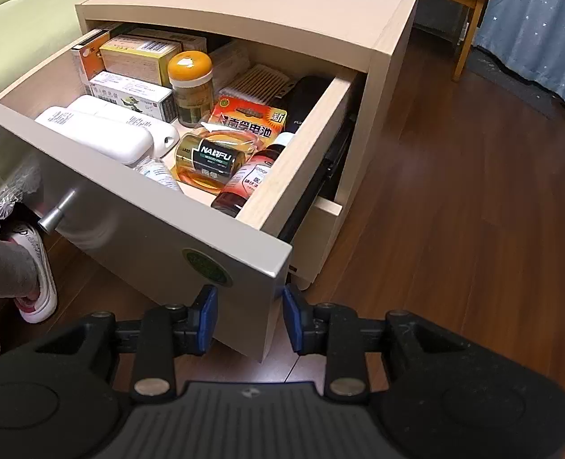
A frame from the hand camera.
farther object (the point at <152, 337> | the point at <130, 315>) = The point at <130, 315>
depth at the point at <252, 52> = 0.371m
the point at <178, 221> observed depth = 0.125m
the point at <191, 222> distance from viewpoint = 0.125m
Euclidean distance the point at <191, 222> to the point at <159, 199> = 0.018m
